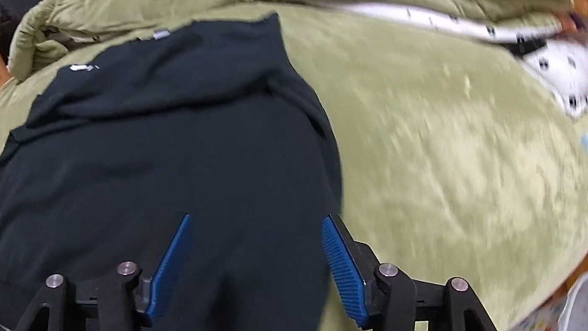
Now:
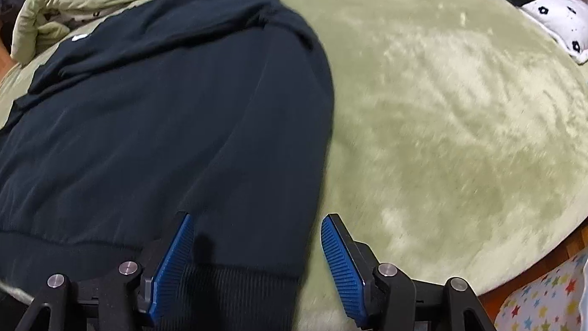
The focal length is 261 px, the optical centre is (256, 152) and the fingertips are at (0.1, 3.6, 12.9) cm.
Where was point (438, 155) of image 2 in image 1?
[430, 255]
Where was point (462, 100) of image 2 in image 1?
[459, 192]
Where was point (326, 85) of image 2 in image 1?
[335, 178]
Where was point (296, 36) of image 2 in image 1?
[306, 116]
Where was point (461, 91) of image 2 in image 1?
[459, 181]
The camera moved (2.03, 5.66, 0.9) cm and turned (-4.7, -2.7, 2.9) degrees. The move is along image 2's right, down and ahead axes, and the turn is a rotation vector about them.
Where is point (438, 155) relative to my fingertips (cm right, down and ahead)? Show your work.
Match in image 1: (430, 255)
Lens distortion: too large to triangulate
Estimated depth: about 14.5 cm
Right of the camera: about 12.3 cm
Down from the camera: about 0.2 cm
Offset = (right, down, depth) - fingertips = (12.3, 0.2, 14.5) - (0.1, 3.6, 12.9) = (12.2, -3.4, 1.6) cm
Is that point where the fingertips would close? no
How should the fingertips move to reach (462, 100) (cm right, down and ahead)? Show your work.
Match in image 1: (459, 192)
Lens distortion: too large to triangulate
Estimated depth: about 16.6 cm
Right of the camera: about 17.4 cm
Down from the camera: about -4.4 cm
Offset = (right, down, depth) - fingertips = (17.4, -4.4, 16.6) - (0.1, 3.6, 12.9) = (17.3, -8.0, 3.7) cm
Is that point where the fingertips would close? no
